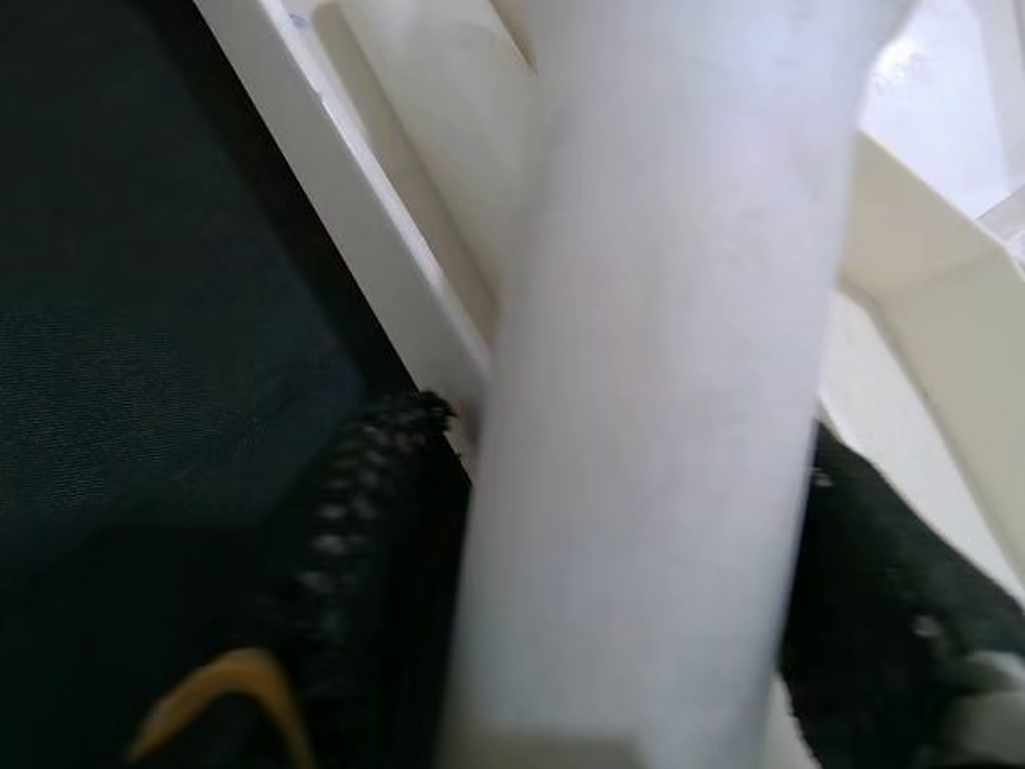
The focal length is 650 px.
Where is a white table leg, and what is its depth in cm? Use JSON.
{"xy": [641, 402], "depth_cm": 6.1}
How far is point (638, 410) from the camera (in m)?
0.061
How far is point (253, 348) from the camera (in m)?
0.114
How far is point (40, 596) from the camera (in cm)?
9.4
